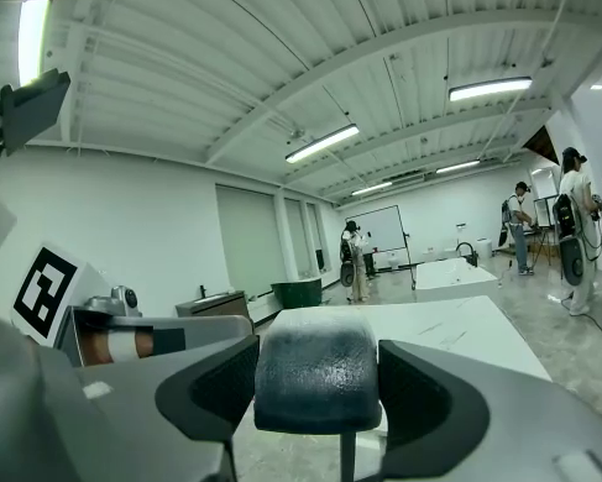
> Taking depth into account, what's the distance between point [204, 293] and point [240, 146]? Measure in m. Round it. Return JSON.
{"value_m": 2.2}
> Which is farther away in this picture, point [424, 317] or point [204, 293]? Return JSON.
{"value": "point [204, 293]"}
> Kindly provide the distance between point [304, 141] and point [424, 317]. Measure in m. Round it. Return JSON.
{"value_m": 2.9}
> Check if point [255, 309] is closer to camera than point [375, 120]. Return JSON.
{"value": false}
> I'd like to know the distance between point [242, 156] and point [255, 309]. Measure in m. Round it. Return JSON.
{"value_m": 2.6}
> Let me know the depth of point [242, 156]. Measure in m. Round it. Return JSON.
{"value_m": 3.0}
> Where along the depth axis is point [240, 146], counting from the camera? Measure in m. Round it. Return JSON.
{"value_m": 2.7}
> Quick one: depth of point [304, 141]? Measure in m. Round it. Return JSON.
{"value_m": 2.8}
